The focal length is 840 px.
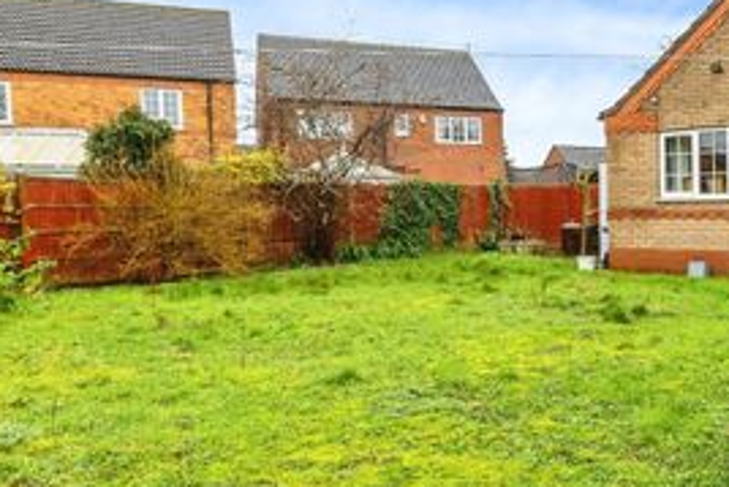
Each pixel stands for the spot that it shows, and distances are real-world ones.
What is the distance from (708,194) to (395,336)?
881 cm

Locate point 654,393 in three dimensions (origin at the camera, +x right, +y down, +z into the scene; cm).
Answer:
(212, 110, 580)

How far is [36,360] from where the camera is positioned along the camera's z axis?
882cm

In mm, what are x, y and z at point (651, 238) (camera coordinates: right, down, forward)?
(5733, -122, 15994)

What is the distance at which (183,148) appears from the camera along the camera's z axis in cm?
3567

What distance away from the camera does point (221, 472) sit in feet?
16.1

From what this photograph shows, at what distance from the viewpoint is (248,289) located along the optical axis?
14681 millimetres

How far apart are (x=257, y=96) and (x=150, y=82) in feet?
20.7

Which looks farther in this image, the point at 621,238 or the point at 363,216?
the point at 363,216

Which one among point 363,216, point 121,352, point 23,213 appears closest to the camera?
point 121,352

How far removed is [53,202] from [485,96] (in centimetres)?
3067

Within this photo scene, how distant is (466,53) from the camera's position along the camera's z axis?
45.7 metres

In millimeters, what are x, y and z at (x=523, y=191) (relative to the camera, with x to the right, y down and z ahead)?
(4661, -1485, 23920)

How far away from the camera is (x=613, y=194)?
16.8 m

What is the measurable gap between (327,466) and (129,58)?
3350cm

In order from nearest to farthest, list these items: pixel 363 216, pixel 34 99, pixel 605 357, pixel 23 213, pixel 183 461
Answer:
pixel 183 461 < pixel 605 357 < pixel 23 213 < pixel 363 216 < pixel 34 99

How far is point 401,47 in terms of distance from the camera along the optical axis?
149 feet

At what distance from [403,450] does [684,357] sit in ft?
10.5

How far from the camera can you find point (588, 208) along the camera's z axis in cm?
2169

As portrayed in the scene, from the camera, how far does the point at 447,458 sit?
188 inches

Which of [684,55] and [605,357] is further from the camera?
[684,55]

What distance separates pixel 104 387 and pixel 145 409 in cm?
99

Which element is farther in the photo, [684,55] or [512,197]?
[512,197]
